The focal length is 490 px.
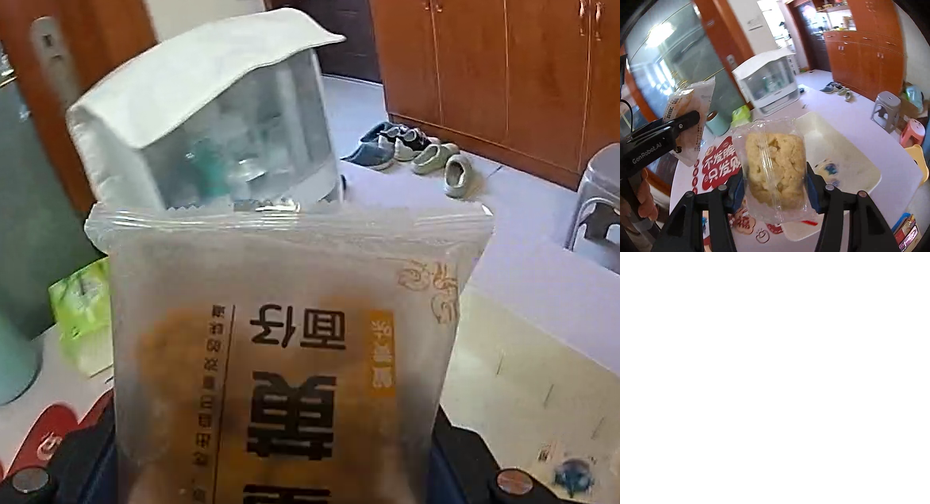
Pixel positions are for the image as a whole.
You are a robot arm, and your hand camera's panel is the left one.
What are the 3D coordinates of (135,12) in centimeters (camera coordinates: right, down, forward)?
(-21.4, -30.4, 53.6)

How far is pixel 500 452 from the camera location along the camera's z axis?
38.4 centimetres

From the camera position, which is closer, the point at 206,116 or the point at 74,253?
the point at 206,116

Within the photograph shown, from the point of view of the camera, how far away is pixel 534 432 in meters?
0.39

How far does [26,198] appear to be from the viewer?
1.854ft

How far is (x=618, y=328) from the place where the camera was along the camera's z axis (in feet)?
1.50

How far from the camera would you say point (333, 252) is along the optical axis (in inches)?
4.16

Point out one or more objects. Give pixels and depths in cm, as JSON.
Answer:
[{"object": "frosted snack packet", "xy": [281, 407], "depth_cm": 9.3}]

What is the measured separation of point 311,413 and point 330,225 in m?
0.04

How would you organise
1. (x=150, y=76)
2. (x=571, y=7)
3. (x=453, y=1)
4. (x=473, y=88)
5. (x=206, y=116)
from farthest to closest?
(x=473, y=88)
(x=453, y=1)
(x=571, y=7)
(x=206, y=116)
(x=150, y=76)

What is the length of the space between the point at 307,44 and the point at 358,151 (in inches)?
68.62

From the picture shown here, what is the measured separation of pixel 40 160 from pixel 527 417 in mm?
634

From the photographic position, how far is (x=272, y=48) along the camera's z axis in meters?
0.49

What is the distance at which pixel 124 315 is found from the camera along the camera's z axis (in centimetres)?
9.9

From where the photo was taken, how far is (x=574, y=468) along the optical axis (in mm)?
317

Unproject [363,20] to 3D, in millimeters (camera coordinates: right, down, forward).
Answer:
(345, -1398, 2726)

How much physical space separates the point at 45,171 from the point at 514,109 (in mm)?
1774

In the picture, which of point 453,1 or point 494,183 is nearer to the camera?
point 453,1
